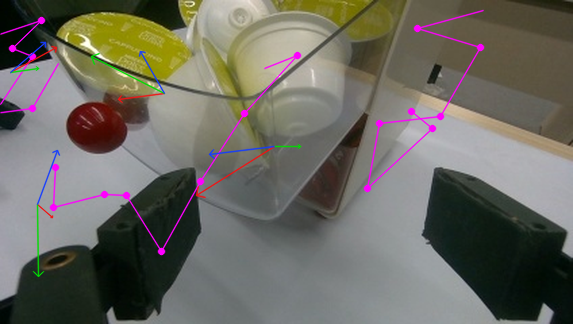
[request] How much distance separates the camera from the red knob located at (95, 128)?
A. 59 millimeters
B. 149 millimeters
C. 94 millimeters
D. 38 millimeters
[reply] C
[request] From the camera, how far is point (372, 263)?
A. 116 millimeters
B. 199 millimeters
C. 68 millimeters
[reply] B
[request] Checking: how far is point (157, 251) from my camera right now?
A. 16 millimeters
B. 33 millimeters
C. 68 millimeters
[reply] C
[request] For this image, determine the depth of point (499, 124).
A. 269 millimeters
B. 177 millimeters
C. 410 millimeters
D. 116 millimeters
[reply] C
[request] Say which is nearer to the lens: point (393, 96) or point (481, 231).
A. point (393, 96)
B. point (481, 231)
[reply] B
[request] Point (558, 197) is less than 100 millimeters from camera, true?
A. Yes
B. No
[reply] B
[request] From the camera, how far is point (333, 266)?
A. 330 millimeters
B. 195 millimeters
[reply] B
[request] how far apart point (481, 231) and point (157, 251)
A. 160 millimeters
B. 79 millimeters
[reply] B
